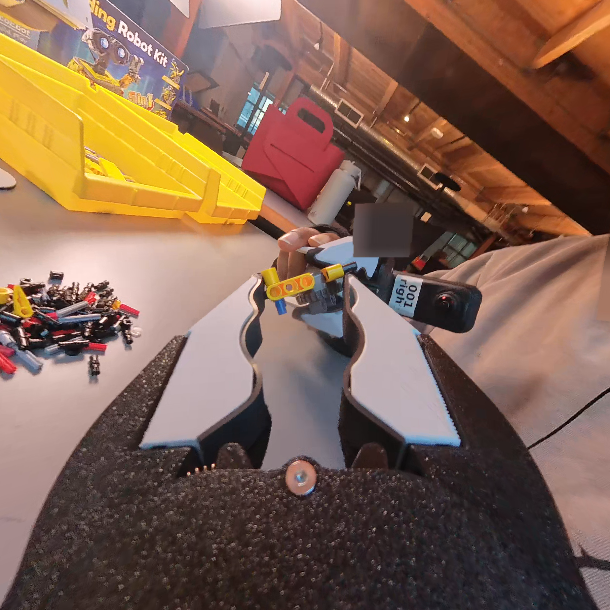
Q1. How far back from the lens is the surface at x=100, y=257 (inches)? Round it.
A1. The surface at x=100, y=257 sits about 11 in away.

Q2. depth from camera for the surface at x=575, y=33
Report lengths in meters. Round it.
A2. Estimated at 2.42 m.

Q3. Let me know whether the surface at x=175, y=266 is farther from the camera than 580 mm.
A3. no

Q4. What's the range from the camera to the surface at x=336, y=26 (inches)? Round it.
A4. About 131 in from the camera.

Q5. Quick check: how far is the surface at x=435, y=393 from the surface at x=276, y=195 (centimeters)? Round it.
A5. Looks like 114 cm.

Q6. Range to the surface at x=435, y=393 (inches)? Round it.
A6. The surface at x=435, y=393 sits about 3 in away.

